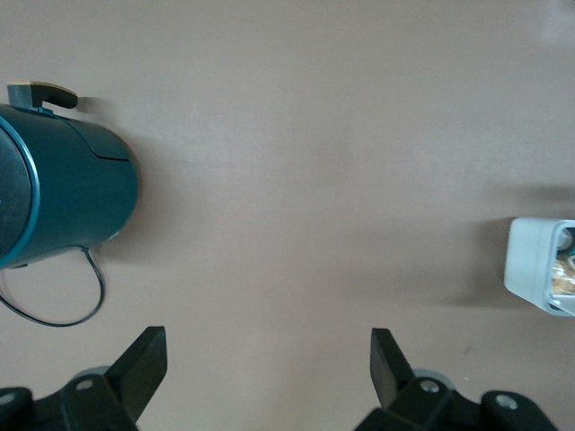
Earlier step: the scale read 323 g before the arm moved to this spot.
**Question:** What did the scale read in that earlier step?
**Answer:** 323 g

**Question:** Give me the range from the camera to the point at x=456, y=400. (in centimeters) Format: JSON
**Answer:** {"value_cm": 10.4}

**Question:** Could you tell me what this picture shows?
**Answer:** A robot gripper's two black fingers reach over a plain pale surface, with a teal rounded appliance with a handle and a cord on the left and a light blue container partly in view on the right.

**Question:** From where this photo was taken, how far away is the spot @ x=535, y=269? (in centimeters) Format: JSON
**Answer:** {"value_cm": 55.6}

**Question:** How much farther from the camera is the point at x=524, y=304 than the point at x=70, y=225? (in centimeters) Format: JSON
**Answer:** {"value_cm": 17.6}

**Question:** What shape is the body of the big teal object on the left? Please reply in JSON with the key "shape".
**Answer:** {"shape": "cylindrical"}

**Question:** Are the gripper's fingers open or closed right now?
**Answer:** Open

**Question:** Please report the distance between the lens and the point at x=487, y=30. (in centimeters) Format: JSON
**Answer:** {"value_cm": 61.1}

